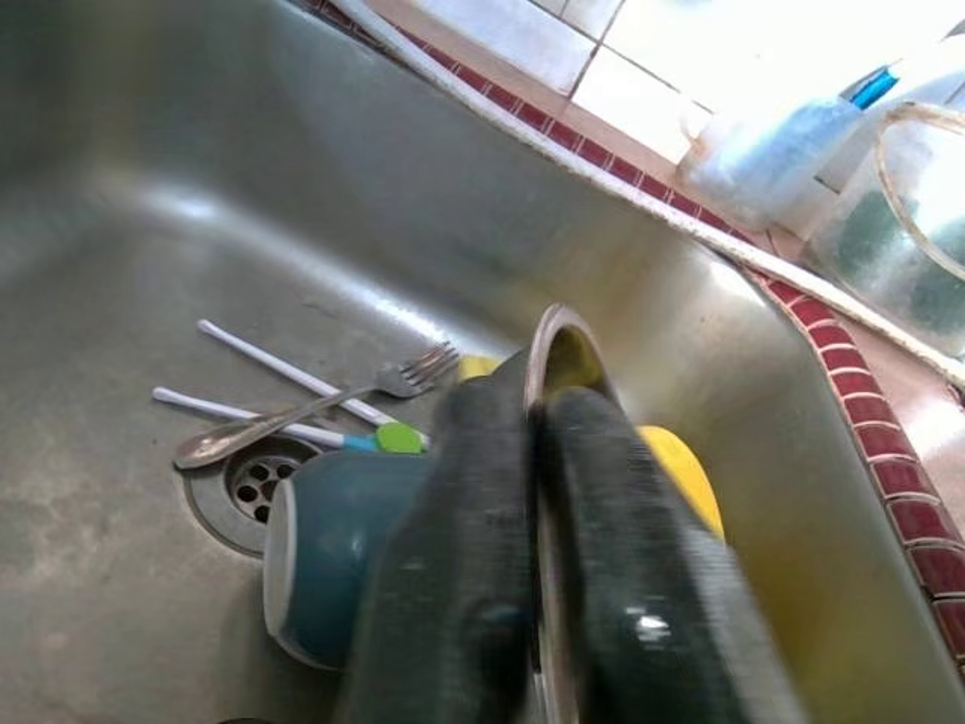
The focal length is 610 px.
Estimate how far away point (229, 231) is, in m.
0.36
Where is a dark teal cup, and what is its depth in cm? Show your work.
Pixel: (324, 551)
Edges: (279, 645), (367, 451)
Size in pixels = sqrt((367 - 279)**2 + (645 - 451)**2) = 213 px
True size ~ 7.3 cm
Depth = focal length * true size / size in pixels = 610 * 7.3 / 213 = 20.9 cm
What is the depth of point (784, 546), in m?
0.24
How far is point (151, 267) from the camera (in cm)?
33.7
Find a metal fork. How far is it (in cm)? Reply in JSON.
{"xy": [311, 412], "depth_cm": 31.5}
